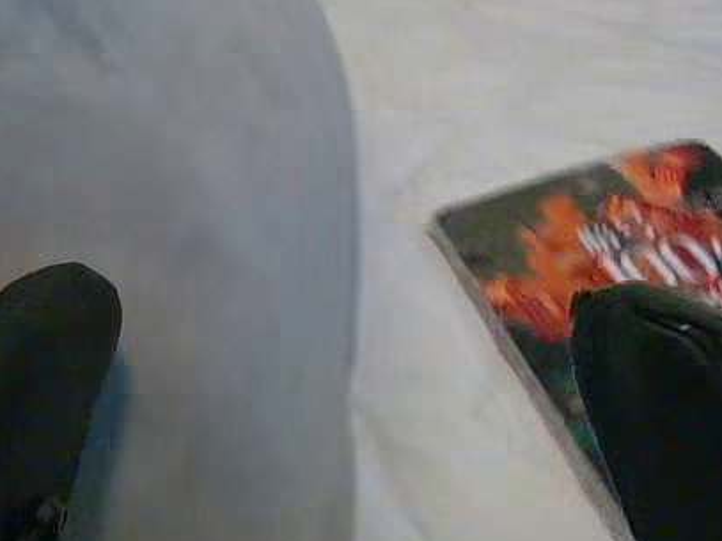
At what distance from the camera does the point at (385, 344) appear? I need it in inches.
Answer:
12.2in
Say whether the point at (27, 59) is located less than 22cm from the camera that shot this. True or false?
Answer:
true
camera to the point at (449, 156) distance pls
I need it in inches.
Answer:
15.8in
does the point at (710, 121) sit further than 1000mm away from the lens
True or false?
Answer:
false
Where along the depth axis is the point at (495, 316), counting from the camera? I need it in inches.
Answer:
12.4in
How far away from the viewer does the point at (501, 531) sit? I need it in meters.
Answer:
0.256m
